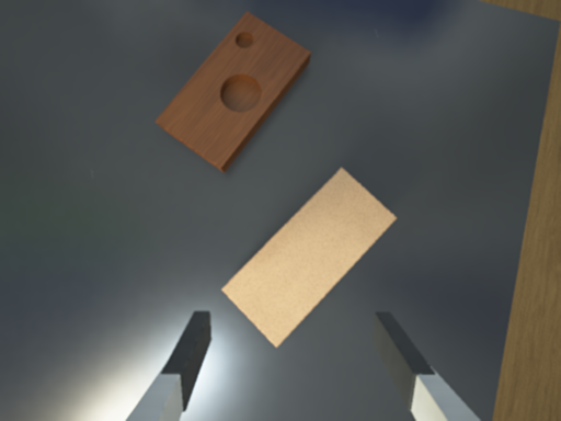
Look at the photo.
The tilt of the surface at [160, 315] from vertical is 90°.
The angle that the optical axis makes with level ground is 82°.
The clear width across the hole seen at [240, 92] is 4.0cm.
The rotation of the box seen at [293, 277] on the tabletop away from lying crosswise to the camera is 45°.
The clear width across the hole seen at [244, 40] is 1.8cm.
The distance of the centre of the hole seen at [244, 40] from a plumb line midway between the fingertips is 25.0cm.
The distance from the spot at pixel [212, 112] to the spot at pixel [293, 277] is 16.9cm.
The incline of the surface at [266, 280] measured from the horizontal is 0°.
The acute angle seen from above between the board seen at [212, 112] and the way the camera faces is 38°.
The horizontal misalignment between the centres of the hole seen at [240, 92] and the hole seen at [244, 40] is 5.7cm.
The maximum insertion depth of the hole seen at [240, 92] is 1.0cm.
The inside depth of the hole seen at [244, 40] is 0.7cm.
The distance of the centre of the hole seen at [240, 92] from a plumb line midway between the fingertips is 19.5cm.
